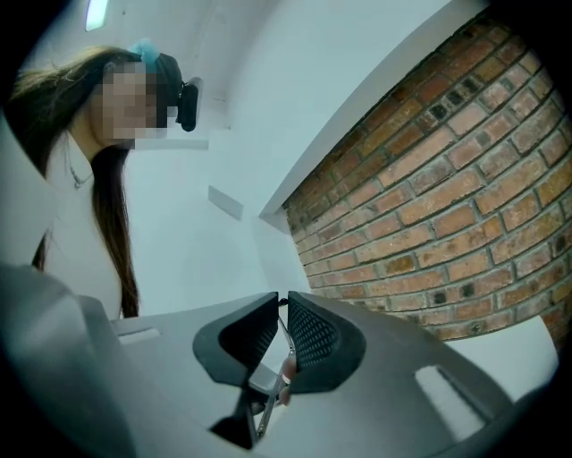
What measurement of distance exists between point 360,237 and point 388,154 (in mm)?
269

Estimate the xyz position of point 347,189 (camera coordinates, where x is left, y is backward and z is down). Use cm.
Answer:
(-21.0, -43.5, -13.0)

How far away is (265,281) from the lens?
0.601m

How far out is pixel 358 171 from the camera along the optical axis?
0.391 m

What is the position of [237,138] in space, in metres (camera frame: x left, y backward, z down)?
(0.342, -0.809, -0.614)

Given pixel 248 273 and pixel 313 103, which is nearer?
pixel 313 103

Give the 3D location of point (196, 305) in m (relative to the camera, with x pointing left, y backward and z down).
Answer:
(0.378, -0.456, 0.331)

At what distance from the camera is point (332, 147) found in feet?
1.324

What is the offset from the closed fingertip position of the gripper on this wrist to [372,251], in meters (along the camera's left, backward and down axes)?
(-0.275, -0.271, 0.026)

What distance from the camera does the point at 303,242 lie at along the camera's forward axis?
0.662 metres

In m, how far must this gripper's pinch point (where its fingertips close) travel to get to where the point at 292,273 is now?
0.581

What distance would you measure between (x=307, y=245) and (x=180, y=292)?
610 millimetres

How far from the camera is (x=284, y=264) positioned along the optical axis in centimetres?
66.2

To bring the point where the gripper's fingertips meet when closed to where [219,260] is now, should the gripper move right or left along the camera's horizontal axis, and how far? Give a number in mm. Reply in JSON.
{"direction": "left", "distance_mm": 299}

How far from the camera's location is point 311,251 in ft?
2.022

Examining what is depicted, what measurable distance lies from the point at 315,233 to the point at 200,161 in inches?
32.34

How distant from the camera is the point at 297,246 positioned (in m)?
0.708

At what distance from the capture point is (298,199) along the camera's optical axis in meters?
0.654

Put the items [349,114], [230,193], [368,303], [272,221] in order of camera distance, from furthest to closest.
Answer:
[272,221]
[230,193]
[368,303]
[349,114]

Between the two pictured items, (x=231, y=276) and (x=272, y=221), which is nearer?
(x=231, y=276)

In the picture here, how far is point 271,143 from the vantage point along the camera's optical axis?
19.59 inches

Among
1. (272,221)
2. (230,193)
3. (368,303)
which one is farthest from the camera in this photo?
(272,221)

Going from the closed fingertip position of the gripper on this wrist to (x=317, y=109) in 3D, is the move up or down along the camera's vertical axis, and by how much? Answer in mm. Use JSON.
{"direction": "up", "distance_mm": 380}

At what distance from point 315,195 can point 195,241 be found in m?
0.588

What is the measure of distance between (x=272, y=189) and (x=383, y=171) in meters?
0.401

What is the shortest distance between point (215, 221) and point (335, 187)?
572mm

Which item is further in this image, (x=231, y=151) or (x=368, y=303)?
(x=231, y=151)
